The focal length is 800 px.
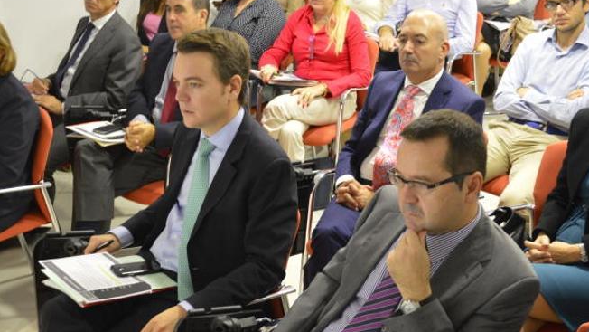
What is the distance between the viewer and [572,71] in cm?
385

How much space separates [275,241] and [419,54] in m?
1.33

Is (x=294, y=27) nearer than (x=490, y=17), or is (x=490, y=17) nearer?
(x=294, y=27)

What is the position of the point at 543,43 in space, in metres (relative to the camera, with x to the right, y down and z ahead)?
(1.26, -0.62, 4.01)

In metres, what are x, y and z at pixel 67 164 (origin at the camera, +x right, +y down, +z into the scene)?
(-1.26, -0.01, 4.45)

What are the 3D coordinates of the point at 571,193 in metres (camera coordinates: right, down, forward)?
(0.95, 0.09, 2.70)

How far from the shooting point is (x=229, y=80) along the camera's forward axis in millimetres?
2448

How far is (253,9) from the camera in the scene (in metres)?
5.35

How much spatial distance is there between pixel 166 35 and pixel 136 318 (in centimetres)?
222

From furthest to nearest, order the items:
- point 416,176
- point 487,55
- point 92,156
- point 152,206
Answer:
point 487,55 > point 92,156 > point 152,206 > point 416,176

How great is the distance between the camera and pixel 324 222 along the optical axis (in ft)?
10.1

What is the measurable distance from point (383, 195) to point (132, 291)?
0.77 meters

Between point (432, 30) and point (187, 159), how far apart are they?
1.25 m

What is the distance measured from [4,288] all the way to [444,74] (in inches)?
89.4

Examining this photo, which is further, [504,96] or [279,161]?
[504,96]

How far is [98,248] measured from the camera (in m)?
2.56

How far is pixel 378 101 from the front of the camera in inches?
136

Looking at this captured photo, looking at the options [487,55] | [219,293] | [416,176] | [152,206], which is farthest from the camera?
[487,55]

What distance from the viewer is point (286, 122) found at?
4.57 meters

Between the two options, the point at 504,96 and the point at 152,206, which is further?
the point at 504,96

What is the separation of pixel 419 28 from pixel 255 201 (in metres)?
1.31

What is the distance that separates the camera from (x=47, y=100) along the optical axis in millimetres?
4583

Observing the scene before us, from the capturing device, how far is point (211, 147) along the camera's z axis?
2459 mm
